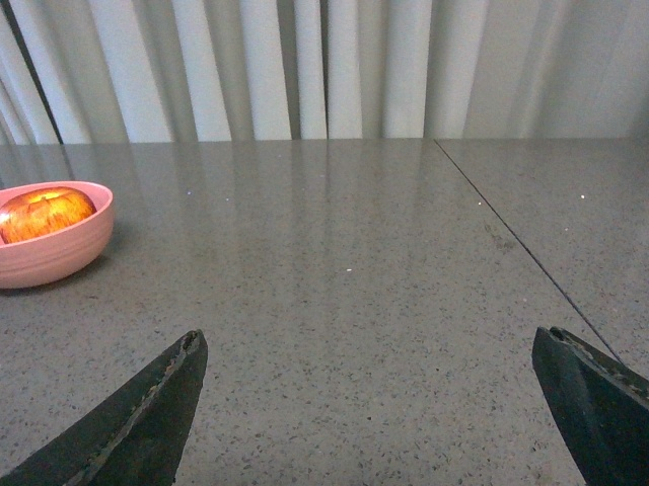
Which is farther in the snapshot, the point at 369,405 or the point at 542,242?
the point at 542,242

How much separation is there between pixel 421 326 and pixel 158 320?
194 mm

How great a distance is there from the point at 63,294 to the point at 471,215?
405mm

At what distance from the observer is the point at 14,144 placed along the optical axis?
72.8 centimetres

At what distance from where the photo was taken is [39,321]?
0.30 meters

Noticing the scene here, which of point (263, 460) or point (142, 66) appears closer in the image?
point (263, 460)

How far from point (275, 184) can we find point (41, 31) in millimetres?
464

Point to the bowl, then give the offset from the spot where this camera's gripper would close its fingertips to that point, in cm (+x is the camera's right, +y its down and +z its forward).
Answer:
(51, 253), offset (-21.7, -1.8, 20.6)

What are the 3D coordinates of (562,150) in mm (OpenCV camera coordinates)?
(395, -162, 665)

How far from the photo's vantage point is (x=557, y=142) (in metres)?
0.70

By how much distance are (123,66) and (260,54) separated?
8.97 inches

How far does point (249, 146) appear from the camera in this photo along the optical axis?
0.69m

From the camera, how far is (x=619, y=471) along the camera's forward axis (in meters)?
0.07

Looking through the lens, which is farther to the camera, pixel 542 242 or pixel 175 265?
pixel 542 242

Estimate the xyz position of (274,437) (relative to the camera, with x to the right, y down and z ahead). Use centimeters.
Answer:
(-2.7, 10.2, 21.5)

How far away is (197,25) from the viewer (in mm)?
634

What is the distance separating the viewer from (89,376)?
0.26m

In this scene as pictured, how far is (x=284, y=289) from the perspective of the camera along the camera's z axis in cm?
33.3
